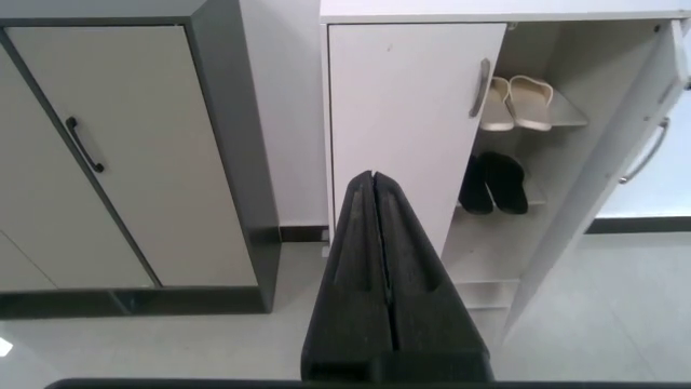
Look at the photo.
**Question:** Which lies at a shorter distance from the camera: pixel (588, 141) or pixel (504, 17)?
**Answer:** Pixel (504, 17)

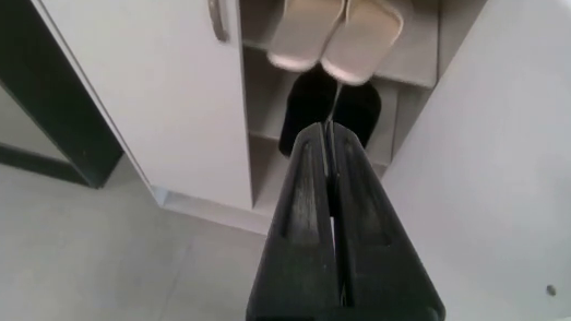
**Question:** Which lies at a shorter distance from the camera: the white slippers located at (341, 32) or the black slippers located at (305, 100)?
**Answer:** The white slippers

